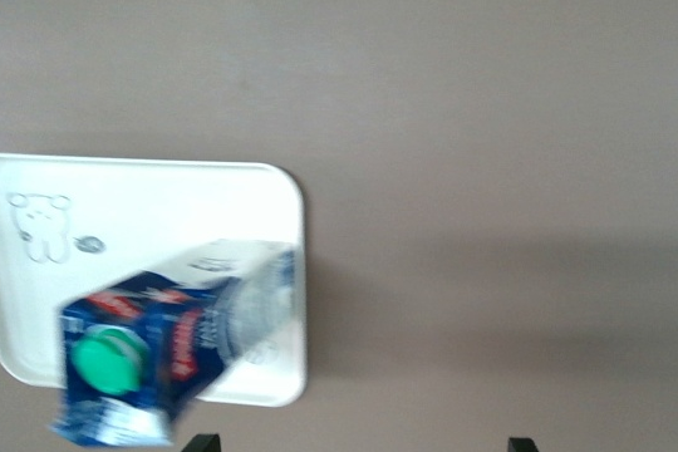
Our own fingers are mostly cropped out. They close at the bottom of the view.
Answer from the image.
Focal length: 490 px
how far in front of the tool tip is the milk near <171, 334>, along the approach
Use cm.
approx. 9.7 centimeters
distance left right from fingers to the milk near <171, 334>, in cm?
left 11.0 centimeters
